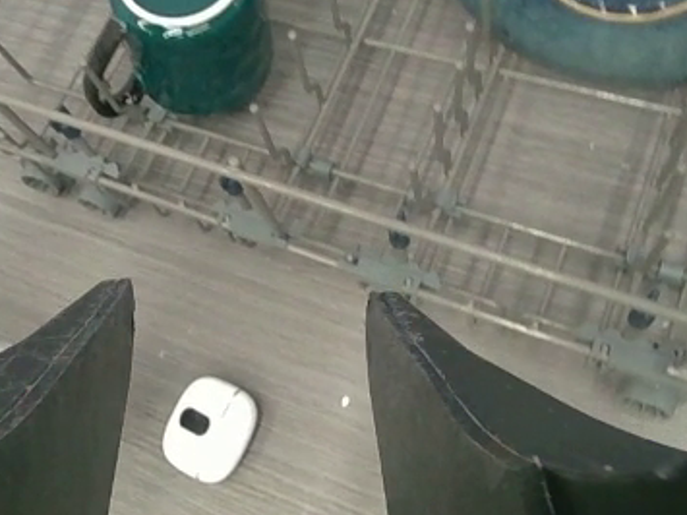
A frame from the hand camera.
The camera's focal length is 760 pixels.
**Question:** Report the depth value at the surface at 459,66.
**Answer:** 47.1 centimeters

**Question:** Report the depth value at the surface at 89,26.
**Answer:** 52.9 centimeters

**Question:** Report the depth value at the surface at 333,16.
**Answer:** 48.1 centimeters

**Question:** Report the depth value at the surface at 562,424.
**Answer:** 8.5 centimeters

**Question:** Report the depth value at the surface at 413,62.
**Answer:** 47.8 centimeters

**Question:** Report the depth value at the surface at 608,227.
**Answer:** 43.3 centimeters

